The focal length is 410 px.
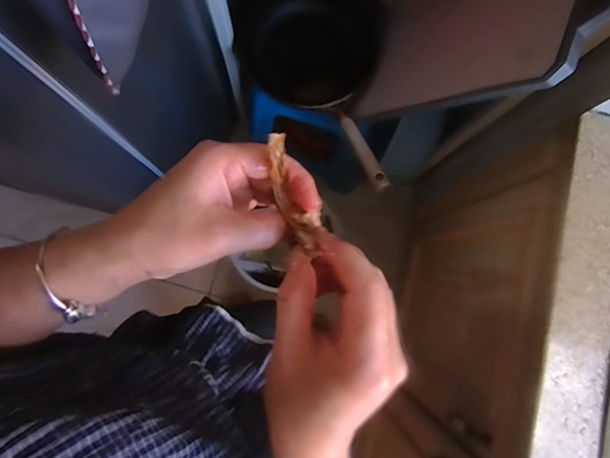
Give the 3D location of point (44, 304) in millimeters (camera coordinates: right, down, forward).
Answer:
(-168, 48, 264)

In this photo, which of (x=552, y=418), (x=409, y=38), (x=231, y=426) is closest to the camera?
(x=231, y=426)

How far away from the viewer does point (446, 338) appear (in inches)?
35.00

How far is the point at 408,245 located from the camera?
126.0cm

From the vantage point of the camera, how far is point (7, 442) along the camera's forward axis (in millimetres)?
187

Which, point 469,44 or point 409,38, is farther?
point 409,38

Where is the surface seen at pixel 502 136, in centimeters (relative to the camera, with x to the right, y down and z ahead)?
(40.8, -19.2, 84.9)

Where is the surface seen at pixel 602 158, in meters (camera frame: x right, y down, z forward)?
(0.399, -0.096, 0.556)

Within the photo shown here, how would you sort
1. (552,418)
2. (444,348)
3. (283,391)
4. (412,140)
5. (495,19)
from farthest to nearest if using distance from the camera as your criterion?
(412,140) → (444,348) → (495,19) → (552,418) → (283,391)

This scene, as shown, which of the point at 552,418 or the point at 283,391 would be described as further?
the point at 552,418

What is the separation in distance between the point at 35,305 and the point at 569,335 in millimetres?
562

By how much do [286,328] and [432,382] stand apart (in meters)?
0.755

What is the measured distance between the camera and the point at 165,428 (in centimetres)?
24.3

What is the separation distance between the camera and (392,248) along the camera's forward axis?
4.476 ft

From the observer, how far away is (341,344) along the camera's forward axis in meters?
0.201

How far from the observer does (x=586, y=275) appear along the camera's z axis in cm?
53.2

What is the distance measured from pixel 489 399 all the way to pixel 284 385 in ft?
1.794

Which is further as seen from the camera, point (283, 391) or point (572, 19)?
point (572, 19)

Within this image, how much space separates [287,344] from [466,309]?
0.714m

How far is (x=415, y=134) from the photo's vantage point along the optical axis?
1052 mm

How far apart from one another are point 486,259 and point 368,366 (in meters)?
0.676

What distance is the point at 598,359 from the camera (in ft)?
1.702

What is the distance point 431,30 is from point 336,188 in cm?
67.4
